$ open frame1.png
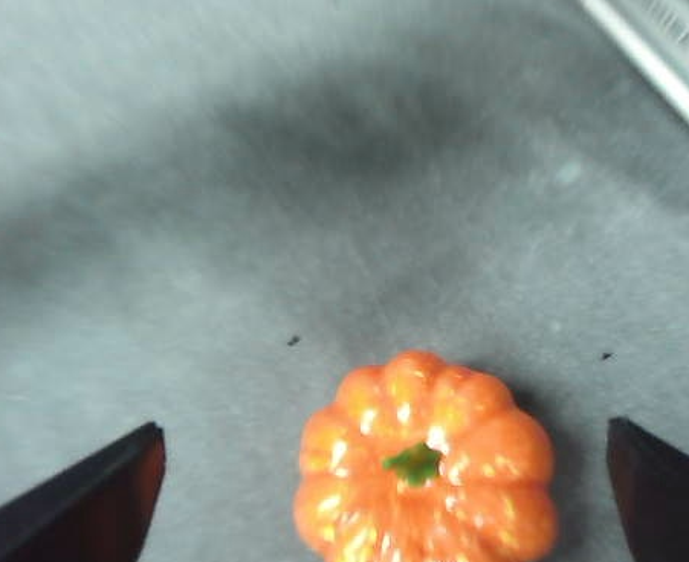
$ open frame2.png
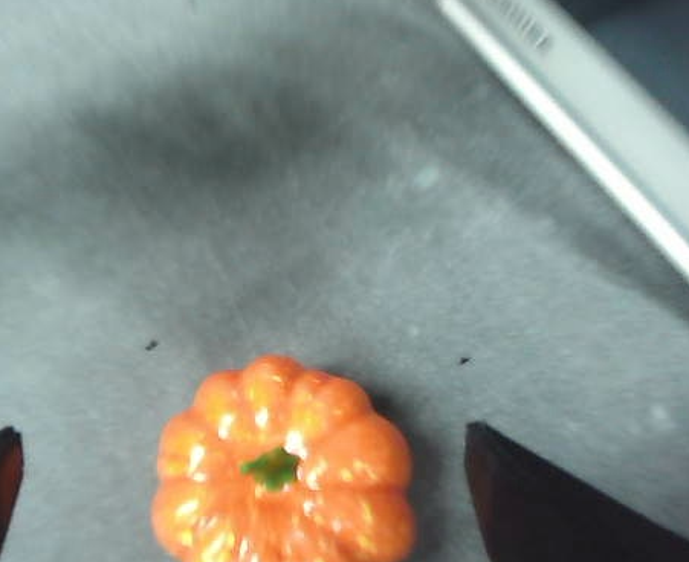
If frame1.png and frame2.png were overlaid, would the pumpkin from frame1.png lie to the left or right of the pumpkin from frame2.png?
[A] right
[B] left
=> [A]
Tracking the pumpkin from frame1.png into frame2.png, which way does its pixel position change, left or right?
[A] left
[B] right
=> [A]
